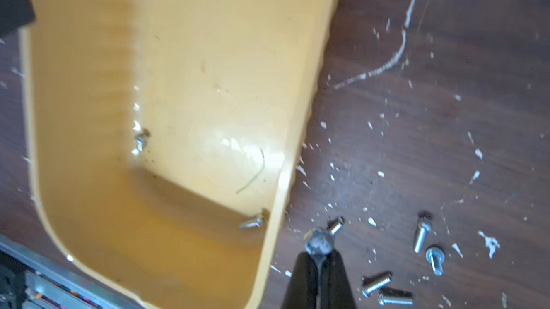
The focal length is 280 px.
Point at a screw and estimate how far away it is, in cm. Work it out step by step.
Pixel: (371, 283)
Endpoints: (361, 291), (391, 271)
Size in pixels = √((391 - 361)² + (291 - 271)²) = 36 px
Physical size ≈ 2.7 cm
Distance from the camera = focal length · physical size / size in pixels = 280 · 2.7 / 36 = 21.0 cm
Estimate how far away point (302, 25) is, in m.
0.177
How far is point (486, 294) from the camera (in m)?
0.189
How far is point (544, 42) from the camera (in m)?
0.151
